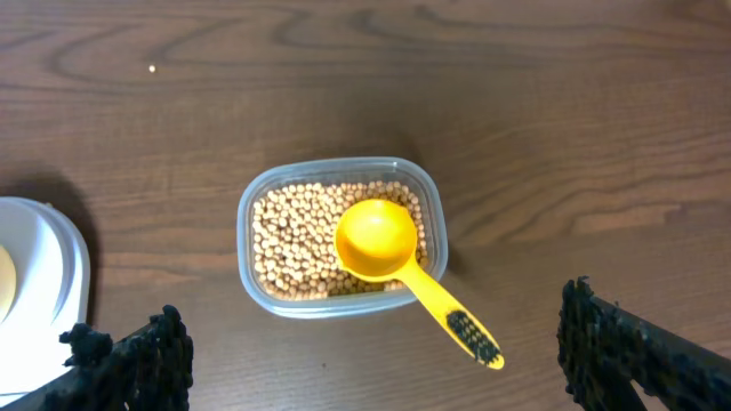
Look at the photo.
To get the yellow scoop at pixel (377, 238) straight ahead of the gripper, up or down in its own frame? Shift down.
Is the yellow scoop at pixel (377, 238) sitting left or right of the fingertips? Right!
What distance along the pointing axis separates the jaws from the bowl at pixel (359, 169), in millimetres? Close to 218 mm.
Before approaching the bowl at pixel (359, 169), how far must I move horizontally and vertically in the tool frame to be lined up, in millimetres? You'd move 4 mm left and 30 mm down.
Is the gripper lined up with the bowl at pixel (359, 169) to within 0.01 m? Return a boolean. false
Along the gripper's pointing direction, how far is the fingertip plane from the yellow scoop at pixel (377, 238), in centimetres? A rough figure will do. About 19 cm, forward only.
